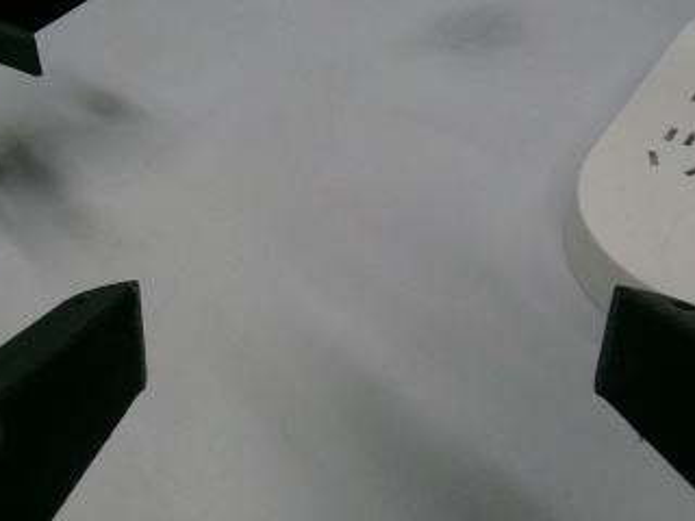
the point at (517, 153)/the point at (620, 246) farther from lens	the point at (517, 153)
the point at (470, 389) depth estimate	0.177 m
estimated 3D distance, the point at (563, 252) to the point at (413, 324)	0.069 m
the point at (563, 252) z distance from camera	0.199 m
